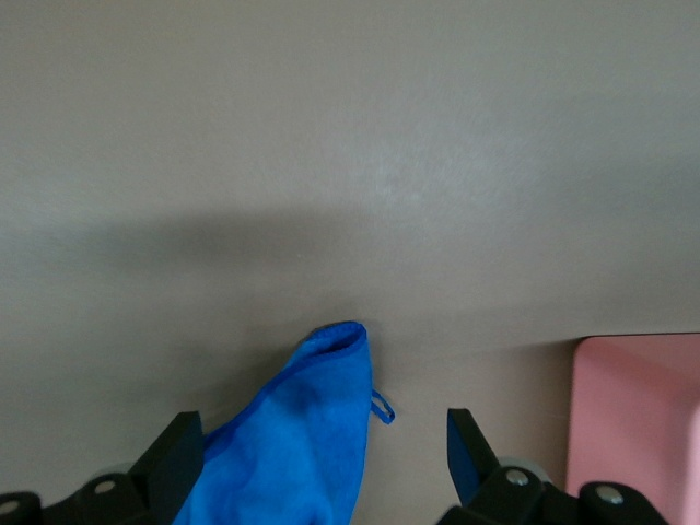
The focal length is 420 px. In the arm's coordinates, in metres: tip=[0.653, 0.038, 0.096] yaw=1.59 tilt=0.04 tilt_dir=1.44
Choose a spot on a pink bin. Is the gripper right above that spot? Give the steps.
Pink bin: at (636, 401)
Spot straight below the gripper: (327, 344)
Offset right in the image: about 0.152 m
Offset up in the image: about -0.014 m
Image right, in the arm's axes = (cos(yaw), sin(yaw)) = (cos(1.59), sin(1.59)) = (-0.019, 1.000)
Image up, in the arm's axes = (-sin(yaw), cos(yaw)) = (-1.000, -0.019)
Move = offset right * image right + offset up * image up = 0.152 * (-0.019, 1.000) + (-0.014) * (-1.000, -0.019) = (0.011, 0.152) m
Target = tip + move = (0.653, 0.038) + (0.011, 0.152) = (0.664, 0.190) m
Distance to move = sqrt(0.011^2 + 0.152^2) = 0.152 m
Lined up (within 0.02 m)? 0.152 >= 0.02, so no
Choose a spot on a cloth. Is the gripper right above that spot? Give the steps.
Cloth: at (286, 464)
Spot straight below the gripper: (327, 344)
Offset right in the image: about -0.024 m
Offset up in the image: about -0.064 m
Image right, in the arm's axes = (cos(yaw), sin(yaw)) = (cos(1.59), sin(1.59)) = (-0.019, 1.000)
Image up, in the arm's axes = (-sin(yaw), cos(yaw)) = (-1.000, -0.019)
Move = offset right * image right + offset up * image up = -0.024 * (-0.019, 1.000) + (-0.064) * (-1.000, -0.019) = (0.064, -0.023) m
Target = tip + move = (0.653, 0.038) + (0.064, -0.023) = (0.717, 0.015) m
Distance to move = sqrt(0.064^2 + (-0.023)^2) = 0.068 m
Lined up (within 0.02 m)? 0.068 >= 0.02, so no
